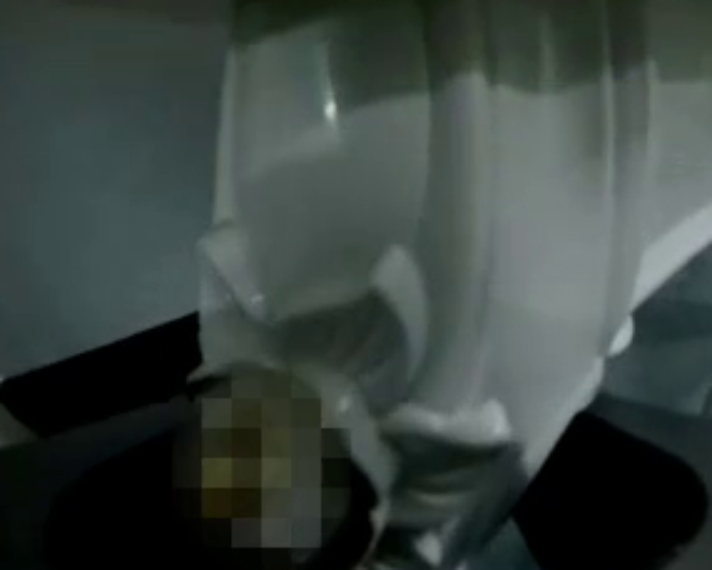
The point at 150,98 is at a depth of 0.28 metres.
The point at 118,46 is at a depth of 0.24 metres.
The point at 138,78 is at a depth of 0.26 metres.
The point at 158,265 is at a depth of 0.37 metres.
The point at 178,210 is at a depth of 0.35 metres.
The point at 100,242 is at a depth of 0.33 metres.
